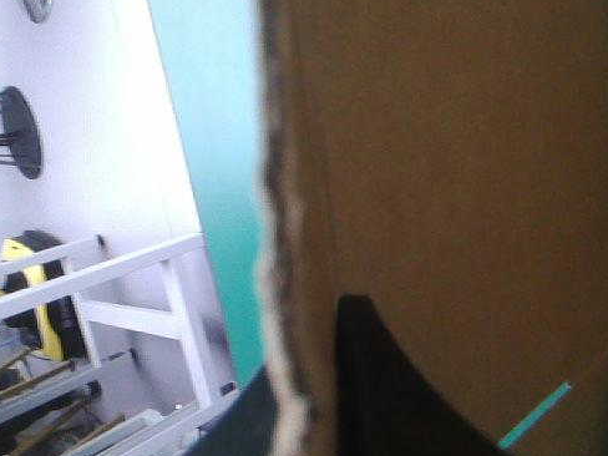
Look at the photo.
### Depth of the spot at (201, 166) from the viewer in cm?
About 56.2 centimeters.

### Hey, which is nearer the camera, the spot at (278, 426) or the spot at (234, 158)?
The spot at (278, 426).

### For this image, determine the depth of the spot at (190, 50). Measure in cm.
About 51.9 centimeters.

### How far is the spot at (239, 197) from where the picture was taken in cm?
About 53.2 centimeters.

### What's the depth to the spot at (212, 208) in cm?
About 56.8 centimeters.

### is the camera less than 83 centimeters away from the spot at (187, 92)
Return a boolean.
True

